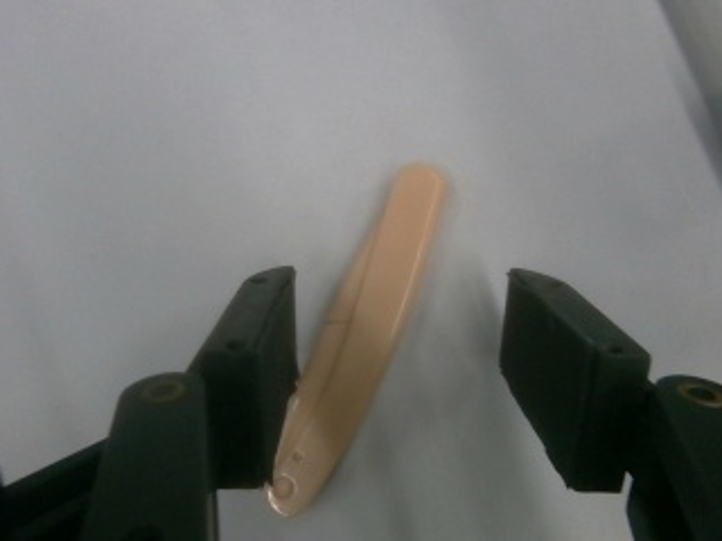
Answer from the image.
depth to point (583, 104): 12.1 centimeters
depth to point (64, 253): 11.6 centimeters
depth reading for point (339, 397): 11.0 centimeters
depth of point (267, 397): 7.2 centimeters
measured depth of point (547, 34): 12.2 centimeters
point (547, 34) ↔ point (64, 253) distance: 13.0 centimeters
